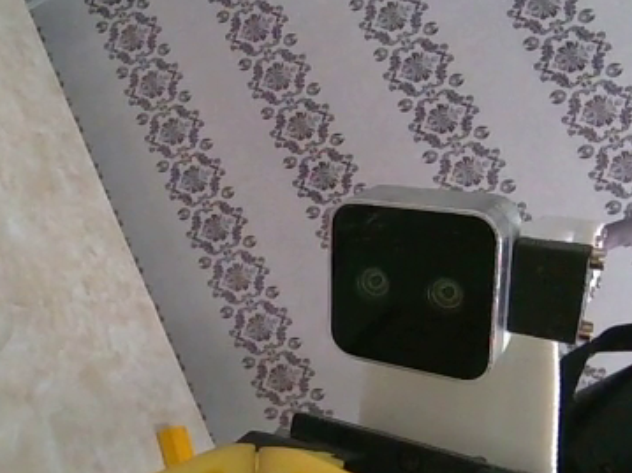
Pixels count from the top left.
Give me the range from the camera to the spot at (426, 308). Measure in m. about 0.164 meters
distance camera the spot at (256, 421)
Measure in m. about 0.753 meters
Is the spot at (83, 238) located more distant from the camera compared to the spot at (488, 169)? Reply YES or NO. NO
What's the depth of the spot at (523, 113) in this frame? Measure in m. about 0.706 meters
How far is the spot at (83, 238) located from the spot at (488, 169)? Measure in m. about 0.401 meters
